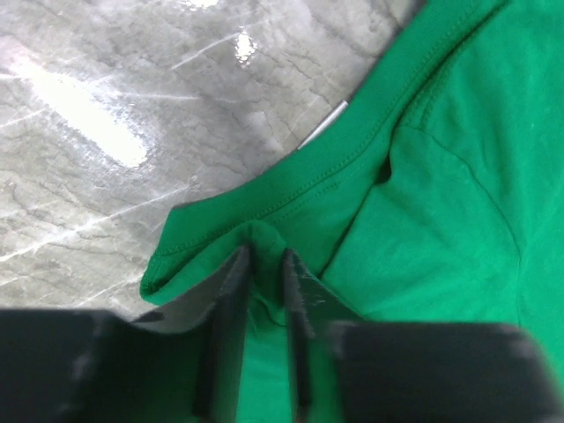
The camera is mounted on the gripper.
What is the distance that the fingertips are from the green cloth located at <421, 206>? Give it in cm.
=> 9.0 centimeters
